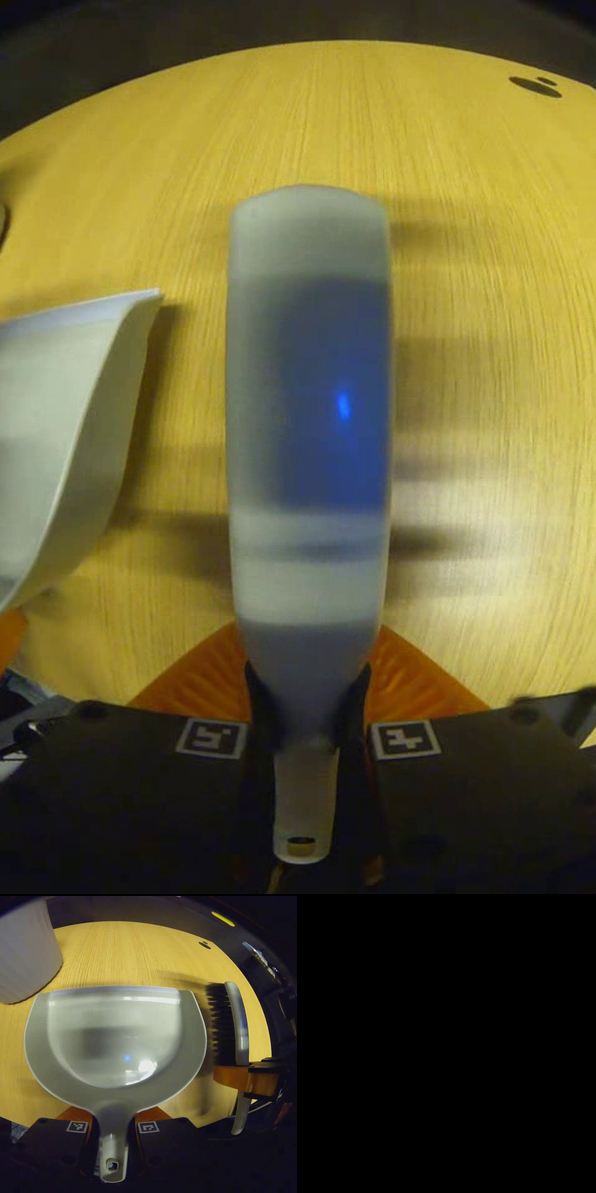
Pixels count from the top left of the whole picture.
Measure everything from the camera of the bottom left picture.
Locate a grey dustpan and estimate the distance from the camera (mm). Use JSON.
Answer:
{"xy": [113, 1035], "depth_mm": 155}

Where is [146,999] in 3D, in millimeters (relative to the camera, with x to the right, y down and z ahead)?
(0, -65, 163)

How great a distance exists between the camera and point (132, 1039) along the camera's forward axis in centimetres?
16.0

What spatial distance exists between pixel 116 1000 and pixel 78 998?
4.9 centimetres

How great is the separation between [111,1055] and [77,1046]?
0.151 ft

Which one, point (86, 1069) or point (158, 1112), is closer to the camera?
point (158, 1112)

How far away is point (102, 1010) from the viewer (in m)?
0.151

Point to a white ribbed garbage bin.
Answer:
(8, 958)

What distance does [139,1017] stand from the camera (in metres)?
0.163

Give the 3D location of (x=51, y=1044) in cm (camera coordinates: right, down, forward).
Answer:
(-12.0, 0.0, 13.2)

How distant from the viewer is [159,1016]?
0.169m

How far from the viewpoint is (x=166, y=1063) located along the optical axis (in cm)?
16.4

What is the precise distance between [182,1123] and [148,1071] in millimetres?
87

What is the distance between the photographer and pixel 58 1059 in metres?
0.134

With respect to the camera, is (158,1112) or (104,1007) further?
(104,1007)

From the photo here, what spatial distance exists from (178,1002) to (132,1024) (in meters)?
0.075

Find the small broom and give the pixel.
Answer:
(230,1024)

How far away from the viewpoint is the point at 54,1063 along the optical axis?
0.411ft

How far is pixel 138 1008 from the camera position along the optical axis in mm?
162
